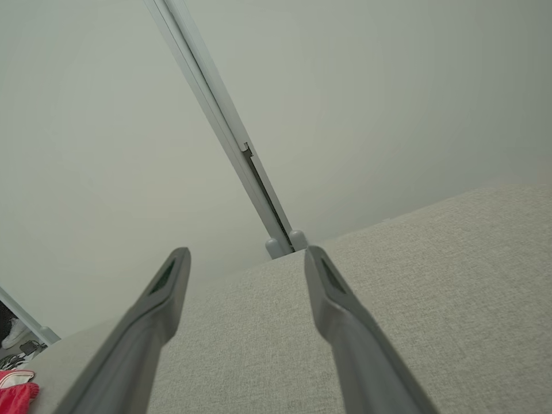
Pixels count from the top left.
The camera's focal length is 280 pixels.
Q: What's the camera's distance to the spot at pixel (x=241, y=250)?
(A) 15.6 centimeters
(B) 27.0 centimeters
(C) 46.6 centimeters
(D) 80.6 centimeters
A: (D) 80.6 centimeters
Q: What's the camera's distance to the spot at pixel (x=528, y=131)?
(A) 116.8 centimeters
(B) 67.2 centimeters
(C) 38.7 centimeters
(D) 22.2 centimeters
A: (B) 67.2 centimeters
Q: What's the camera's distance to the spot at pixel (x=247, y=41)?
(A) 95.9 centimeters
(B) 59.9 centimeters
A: (B) 59.9 centimeters
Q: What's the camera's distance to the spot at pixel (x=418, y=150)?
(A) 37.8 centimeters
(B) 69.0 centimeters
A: (B) 69.0 centimeters
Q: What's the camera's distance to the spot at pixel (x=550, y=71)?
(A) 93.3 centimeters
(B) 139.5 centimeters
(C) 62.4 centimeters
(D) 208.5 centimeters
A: (C) 62.4 centimeters
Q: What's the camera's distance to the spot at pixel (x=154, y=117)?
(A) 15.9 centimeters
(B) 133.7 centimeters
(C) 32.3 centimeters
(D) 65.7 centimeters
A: (D) 65.7 centimeters
